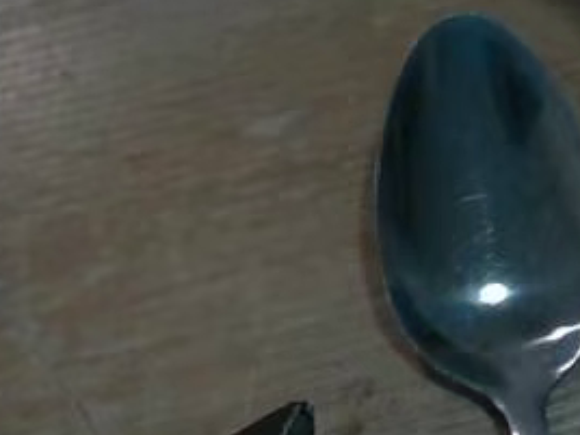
Input: Identify whichever of point 78,228 and the spoon at 496,265 lies farther from the camera.
Output: Point 78,228
Input: how far past point 462,81 is point 135,50, depth-wise
Output: 0.037 m
Input: What's the front-to-back distance from point 492,124 to point 215,87, relative to the camera?
Output: 0.035 m
Input: From this vantage point, how far off is point 574,295?
Output: 0.136 m
